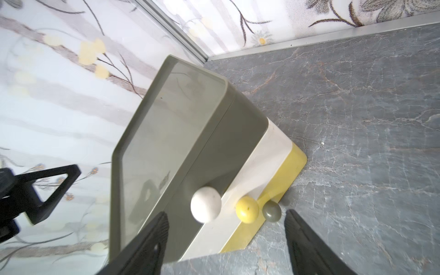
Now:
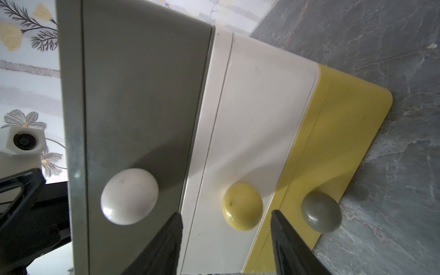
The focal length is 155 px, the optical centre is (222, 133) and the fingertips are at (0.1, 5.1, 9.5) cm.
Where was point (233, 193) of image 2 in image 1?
[248, 202]
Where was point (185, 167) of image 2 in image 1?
[225, 188]
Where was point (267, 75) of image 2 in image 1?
[275, 145]
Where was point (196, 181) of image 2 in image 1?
[228, 194]
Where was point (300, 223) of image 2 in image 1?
[260, 217]
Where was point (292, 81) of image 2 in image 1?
[283, 150]
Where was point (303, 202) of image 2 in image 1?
[264, 206]
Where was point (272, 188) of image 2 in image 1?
[255, 199]
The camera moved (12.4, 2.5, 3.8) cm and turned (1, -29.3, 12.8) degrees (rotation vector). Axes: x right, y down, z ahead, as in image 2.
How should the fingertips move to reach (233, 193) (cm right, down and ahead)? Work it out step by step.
Same point in image 1: (248, 202)
Lens distortion: small
With the camera's turn undone = (248, 202) rotated by (-1, 29.3, -12.8) degrees = (369, 206)
Parallax in x = 369 - 233 = 136 px
Pixels from centre = 369 - 222 = 147 px
Depth = (focal length * move right - pixels from centre * move ahead) / parallax = (155 * 12.4 - 147 * 3.8) / 136 = (1922 - 558.6) / 136 = 1363.4 / 136 = 10.0 cm
Right of the camera: about 0.7 cm
Down from the camera: about 3.6 cm
Offset = (right, down, depth) - fingertips = (0.7, 3.6, 10.0) - (0.1, 5.1, 9.5) = (0.6, -1.5, 0.5) cm
Between the fingers? maybe
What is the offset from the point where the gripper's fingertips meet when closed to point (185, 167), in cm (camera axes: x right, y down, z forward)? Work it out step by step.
Same point in image 1: (225, 188)
Lens distortion: small
With the camera's turn undone = (225, 188) rotated by (-1, 29.3, -12.8) degrees = (329, 189)
Parallax in x = 329 - 185 = 144 px
Pixels from centre = 329 - 222 = 107 px
Depth = (focal length * move right - pixels from centre * move ahead) / parallax = (155 * 12.4 - 107 * 3.8) / 144 = (1922 - 406.6) / 144 = 1515.4 / 144 = 10.5 cm
Right of the camera: about -2.6 cm
Down from the camera: about 2.1 cm
Offset = (right, down, depth) - fingertips = (-2.6, 2.1, 10.5) - (0.1, 5.1, 9.5) = (-2.7, -3.0, 1.0) cm
Between the fingers? no
